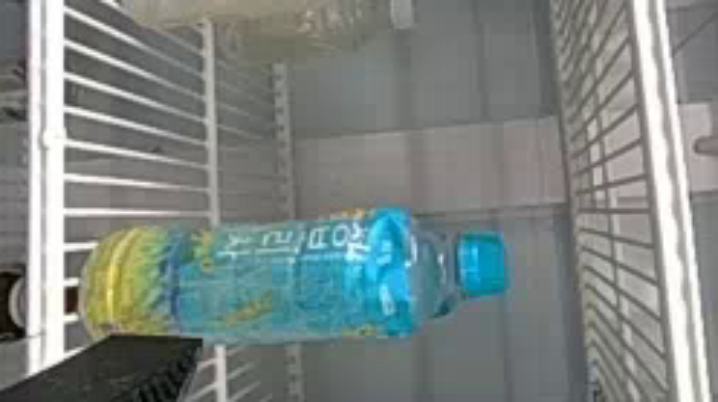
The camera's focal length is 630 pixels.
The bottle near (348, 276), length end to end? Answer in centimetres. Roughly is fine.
It comes to about 21 cm.
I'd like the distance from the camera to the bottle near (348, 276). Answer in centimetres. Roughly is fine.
The camera is 29 cm from the bottle near (348, 276).
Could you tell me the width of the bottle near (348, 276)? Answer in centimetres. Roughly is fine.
5 cm, roughly.
